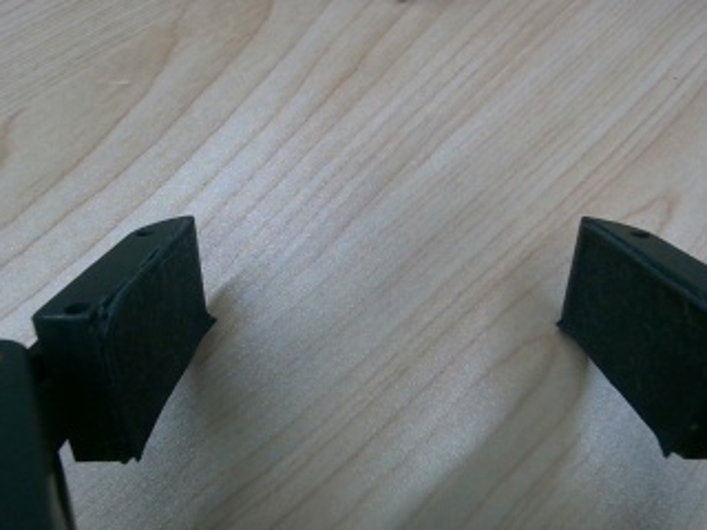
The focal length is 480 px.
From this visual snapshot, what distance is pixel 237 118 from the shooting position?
13.0 centimetres

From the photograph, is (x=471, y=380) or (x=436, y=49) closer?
(x=471, y=380)

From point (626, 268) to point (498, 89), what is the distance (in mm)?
78

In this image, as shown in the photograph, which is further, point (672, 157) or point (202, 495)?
point (672, 157)

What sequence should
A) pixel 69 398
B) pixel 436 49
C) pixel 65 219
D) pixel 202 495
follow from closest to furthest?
pixel 69 398, pixel 202 495, pixel 65 219, pixel 436 49

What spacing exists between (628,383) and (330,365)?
2.24 inches

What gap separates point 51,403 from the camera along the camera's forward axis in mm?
61

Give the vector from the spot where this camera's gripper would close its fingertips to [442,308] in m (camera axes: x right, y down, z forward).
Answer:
(0.015, 0.014, 0.002)

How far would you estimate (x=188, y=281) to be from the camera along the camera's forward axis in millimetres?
86

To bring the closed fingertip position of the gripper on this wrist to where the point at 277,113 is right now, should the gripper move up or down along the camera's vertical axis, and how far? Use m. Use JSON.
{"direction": "up", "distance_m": 0.037}

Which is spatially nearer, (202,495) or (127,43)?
(202,495)

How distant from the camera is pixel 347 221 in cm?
11.8

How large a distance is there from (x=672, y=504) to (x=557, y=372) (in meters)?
0.032

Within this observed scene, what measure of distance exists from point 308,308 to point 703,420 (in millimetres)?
74

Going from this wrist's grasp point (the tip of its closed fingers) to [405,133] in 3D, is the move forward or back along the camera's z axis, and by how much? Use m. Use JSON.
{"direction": "forward", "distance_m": 0.021}

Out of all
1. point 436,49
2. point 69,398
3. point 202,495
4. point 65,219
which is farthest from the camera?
point 436,49

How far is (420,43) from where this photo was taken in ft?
0.461

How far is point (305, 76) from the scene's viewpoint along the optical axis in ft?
0.446

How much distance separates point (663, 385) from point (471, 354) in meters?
0.041

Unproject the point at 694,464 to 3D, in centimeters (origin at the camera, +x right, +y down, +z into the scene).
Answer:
(6.9, 4.1, 9.6)

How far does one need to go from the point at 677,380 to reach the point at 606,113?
0.089m

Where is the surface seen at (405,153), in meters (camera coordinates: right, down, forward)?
(0.014, -0.029, 0.126)

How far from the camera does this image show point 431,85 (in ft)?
0.442

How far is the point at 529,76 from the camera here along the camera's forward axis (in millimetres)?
136

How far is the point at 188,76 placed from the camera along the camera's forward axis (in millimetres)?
136

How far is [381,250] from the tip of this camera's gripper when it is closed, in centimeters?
0.8

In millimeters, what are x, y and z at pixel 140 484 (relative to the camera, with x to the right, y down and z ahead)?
(-43, 44, 95)
